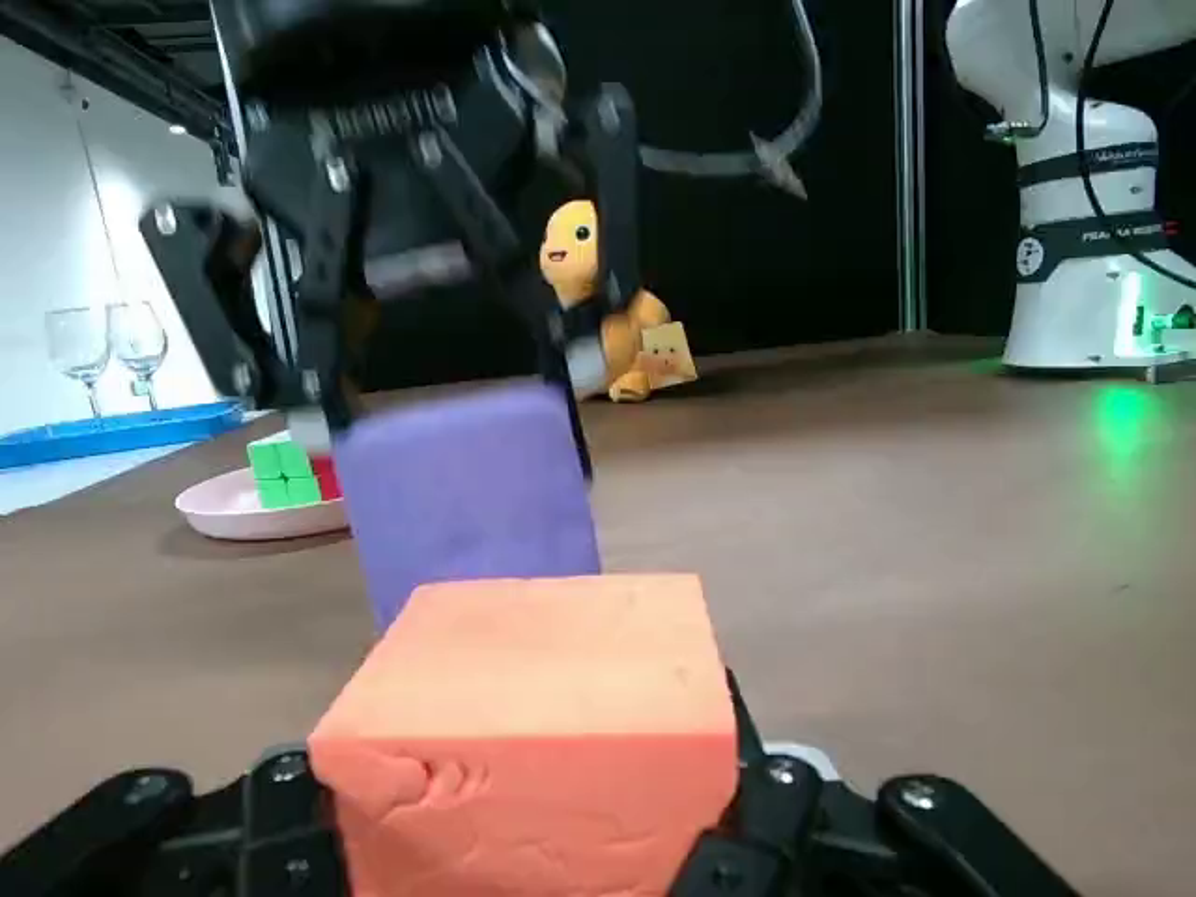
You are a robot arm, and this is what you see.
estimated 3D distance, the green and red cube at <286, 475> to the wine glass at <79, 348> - 867 mm
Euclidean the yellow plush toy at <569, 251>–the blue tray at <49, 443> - 737 mm
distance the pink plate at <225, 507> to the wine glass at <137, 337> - 814 mm
